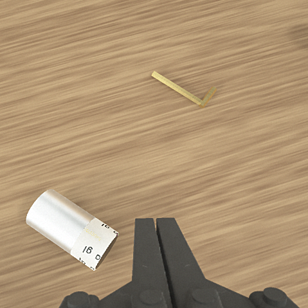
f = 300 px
Please say whether the battery lies to the right of the robot's hand. -> no
To point the jaws dead-on at the hex key, how much should they move horizontally and vertically in the end effector's frame (cm)? -> right by 3.2 centimetres and up by 5.2 centimetres
Estimate depth: the battery. Give it in cm. -> roughly 17.1 centimetres
